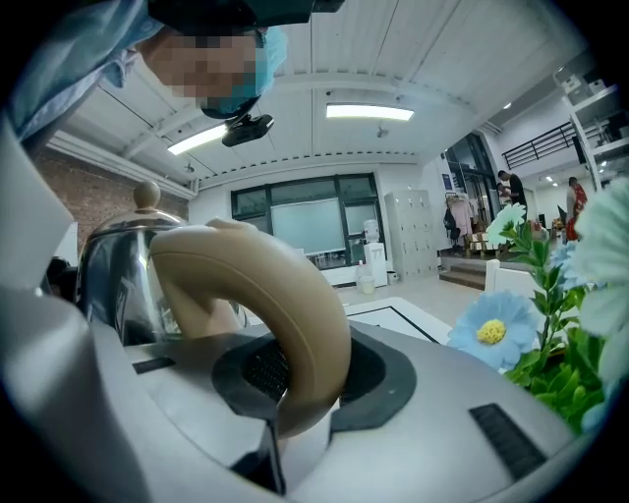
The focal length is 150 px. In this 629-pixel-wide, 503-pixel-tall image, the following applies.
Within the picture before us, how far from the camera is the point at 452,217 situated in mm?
2759

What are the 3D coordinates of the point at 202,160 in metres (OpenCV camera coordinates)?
(-2.213, -1.690, 2.235)

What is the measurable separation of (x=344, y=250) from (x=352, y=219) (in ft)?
2.409

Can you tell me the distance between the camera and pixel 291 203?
3356 mm

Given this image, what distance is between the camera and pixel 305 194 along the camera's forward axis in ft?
11.098

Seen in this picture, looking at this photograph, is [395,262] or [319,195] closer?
[395,262]

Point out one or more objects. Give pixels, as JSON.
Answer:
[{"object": "tan loop handle", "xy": [271, 305]}]

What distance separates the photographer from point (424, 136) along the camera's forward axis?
7.213 feet

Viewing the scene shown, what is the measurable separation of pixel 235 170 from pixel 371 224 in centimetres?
315.8

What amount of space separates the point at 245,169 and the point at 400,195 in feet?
10.933

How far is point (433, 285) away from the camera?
2.136 meters

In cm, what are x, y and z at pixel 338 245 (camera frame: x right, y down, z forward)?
(50.3, -5.0, 337.1)

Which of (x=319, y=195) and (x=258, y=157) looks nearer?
(x=258, y=157)

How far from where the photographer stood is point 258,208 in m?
3.365

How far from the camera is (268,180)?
3.204 m

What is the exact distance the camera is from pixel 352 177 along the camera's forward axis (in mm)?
3396

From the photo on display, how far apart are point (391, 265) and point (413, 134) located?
277.0 centimetres
